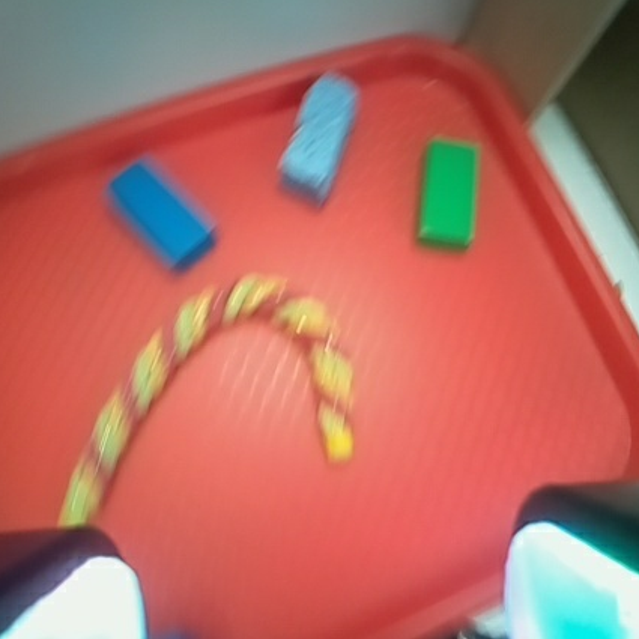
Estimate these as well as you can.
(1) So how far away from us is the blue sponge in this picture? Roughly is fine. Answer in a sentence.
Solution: I'd say 0.27 meters.
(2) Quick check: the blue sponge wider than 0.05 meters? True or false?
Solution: false
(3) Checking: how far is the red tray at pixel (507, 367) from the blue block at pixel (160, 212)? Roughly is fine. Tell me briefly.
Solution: Approximately 0.20 meters.
